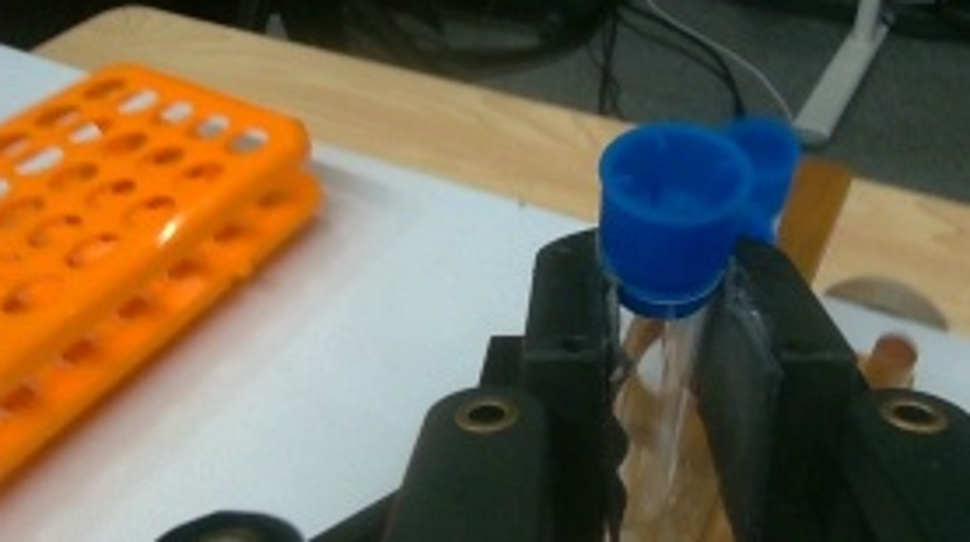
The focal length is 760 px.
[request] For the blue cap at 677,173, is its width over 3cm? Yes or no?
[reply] No.
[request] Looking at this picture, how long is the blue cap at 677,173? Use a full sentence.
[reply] Judging from the image, the blue cap at 677,173 is about 1.9cm long.
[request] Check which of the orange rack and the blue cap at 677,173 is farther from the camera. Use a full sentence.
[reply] Checking the orange rack against the blue cap at 677,173, the farther from the camera turns out to be the orange rack.
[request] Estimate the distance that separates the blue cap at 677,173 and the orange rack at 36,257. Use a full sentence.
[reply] Going straight from the blue cap at 677,173 to the orange rack at 36,257 covers 25.9cm.
